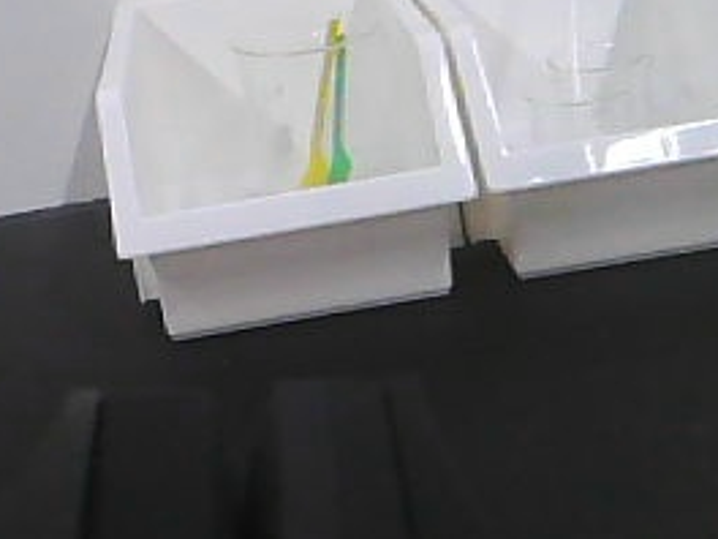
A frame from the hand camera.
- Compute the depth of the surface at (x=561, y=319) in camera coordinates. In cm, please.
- around 57.0 centimetres
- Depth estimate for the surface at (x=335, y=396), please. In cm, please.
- around 10.9 centimetres
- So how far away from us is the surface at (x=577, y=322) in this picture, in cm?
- around 56.6 centimetres
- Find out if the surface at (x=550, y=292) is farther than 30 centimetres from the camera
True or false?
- true
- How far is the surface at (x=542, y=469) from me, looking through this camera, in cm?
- around 47.3 centimetres
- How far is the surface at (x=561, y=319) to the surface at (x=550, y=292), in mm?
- around 24 millimetres
